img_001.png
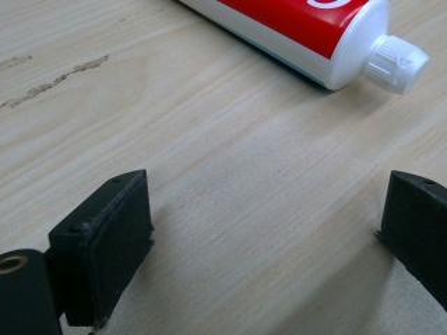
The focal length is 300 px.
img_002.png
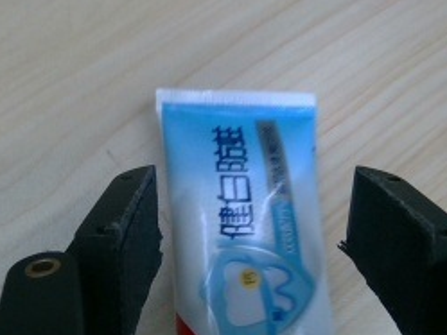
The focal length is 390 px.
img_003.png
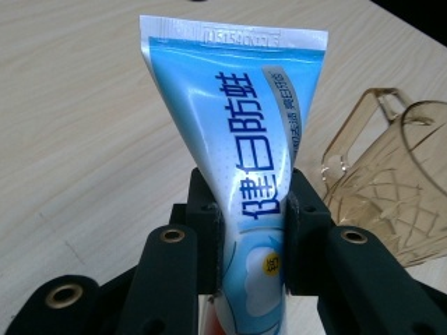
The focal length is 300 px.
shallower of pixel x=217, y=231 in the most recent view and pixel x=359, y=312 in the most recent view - pixel x=359, y=312 in the most recent view
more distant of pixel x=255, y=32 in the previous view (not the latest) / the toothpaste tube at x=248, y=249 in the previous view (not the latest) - pixel x=255, y=32 in the previous view (not the latest)
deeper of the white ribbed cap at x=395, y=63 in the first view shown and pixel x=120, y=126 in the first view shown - pixel x=120, y=126 in the first view shown
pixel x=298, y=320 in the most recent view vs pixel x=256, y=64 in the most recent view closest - pixel x=256, y=64 in the most recent view
